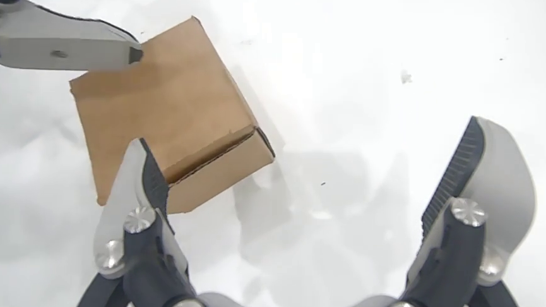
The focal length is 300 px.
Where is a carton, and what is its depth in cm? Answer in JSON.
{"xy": [168, 103], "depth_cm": 15.2}
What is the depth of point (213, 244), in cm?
21.0
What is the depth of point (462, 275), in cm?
6.0
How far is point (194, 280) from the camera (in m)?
0.203
